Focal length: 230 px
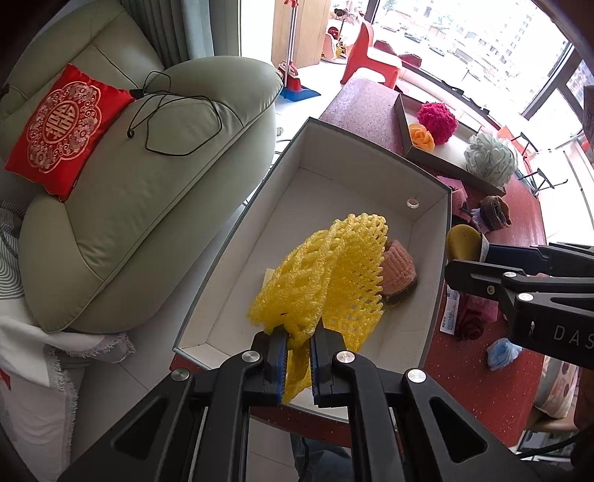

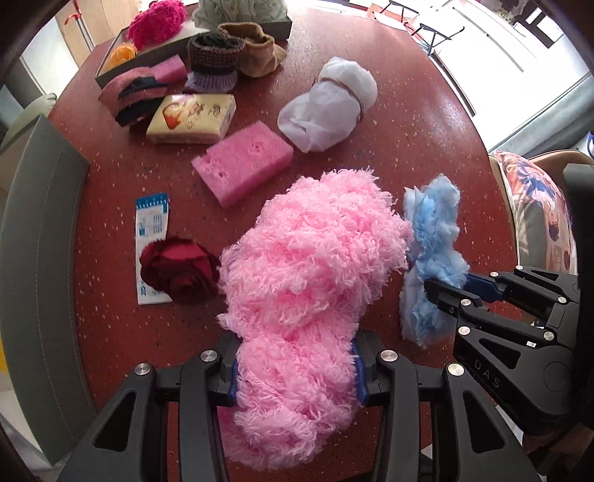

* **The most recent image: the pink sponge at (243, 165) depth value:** 6.1 inches
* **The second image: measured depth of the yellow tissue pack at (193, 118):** 6.1 inches
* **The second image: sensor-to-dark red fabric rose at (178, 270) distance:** 4.8 inches
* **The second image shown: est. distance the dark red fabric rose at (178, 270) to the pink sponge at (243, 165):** 3.4 inches
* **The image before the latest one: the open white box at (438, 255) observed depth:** 8.5 inches
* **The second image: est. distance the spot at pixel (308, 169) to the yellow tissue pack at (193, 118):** 4.3 inches
